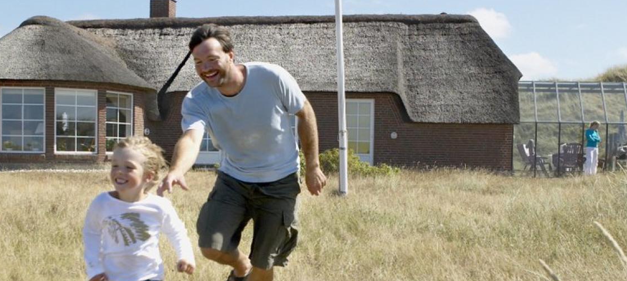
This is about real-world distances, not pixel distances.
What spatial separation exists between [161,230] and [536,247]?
3.79 metres

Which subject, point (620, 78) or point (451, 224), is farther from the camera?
point (620, 78)

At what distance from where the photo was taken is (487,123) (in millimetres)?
19427

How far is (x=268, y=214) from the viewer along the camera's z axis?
4.30 meters

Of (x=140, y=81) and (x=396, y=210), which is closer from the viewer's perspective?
(x=396, y=210)

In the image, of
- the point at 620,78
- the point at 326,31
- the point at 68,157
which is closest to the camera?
the point at 68,157

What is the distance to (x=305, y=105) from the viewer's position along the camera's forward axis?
4.33 meters

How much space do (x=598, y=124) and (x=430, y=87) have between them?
15.6 feet

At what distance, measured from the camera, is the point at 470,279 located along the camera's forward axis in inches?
202

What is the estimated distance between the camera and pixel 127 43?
72.8 ft

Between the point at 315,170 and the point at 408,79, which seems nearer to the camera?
the point at 315,170

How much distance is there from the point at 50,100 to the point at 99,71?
1.33 meters

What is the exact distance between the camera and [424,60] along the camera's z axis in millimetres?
20978

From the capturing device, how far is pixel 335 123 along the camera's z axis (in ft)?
64.3

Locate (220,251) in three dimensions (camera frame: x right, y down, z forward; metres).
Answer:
(-0.54, 0.63, 4.12)

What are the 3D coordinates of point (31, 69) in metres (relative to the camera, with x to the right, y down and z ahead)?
(-6.70, -1.68, 17.01)

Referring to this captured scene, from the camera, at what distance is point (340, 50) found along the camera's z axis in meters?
11.6

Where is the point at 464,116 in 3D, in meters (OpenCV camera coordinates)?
(4.08, -0.66, 19.44)

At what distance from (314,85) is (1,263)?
14.4 metres

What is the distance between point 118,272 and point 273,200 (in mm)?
1135

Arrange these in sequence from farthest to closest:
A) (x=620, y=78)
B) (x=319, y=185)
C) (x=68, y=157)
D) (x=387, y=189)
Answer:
1. (x=620, y=78)
2. (x=68, y=157)
3. (x=387, y=189)
4. (x=319, y=185)

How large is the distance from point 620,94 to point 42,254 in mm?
18469

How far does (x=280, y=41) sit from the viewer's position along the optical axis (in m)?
21.6
